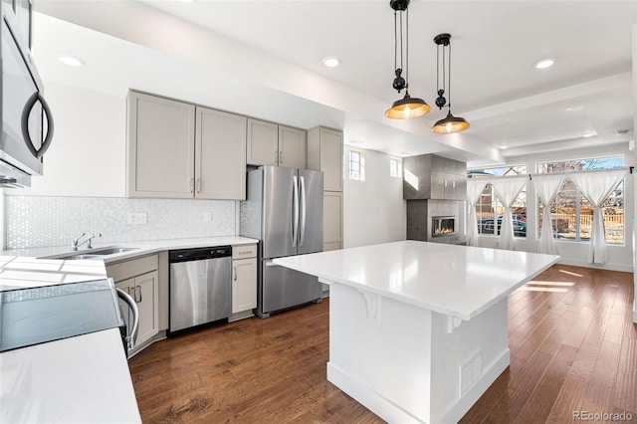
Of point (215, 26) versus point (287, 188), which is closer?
point (215, 26)

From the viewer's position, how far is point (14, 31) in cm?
74

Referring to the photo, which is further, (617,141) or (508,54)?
(617,141)

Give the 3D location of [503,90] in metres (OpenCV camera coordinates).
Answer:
(2.18, -1.44, 3.43)

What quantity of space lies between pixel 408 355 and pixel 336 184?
8.95ft

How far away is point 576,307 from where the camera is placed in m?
3.62

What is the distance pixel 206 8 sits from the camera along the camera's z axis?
2.03 metres

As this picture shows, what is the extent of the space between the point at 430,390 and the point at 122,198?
3.12 m

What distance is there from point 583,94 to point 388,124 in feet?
6.92

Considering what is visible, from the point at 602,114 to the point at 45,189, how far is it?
641 centimetres

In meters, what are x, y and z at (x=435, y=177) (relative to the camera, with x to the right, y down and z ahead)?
(2.35, -0.69, 5.82)

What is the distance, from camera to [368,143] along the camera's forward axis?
15.7ft

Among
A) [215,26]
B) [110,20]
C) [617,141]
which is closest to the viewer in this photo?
[110,20]

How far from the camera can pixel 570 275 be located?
530 centimetres

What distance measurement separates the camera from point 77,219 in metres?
2.70

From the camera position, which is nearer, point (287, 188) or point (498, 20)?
point (498, 20)

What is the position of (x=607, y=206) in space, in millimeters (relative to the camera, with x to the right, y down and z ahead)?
(5710, -108, 5727)

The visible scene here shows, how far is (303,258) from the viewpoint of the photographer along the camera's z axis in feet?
6.61

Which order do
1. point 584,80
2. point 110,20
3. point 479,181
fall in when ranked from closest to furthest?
point 110,20 → point 584,80 → point 479,181

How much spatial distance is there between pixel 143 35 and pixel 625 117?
575 cm

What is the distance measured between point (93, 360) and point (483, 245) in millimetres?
8063

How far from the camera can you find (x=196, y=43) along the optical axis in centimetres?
222

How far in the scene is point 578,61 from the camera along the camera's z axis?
276 centimetres
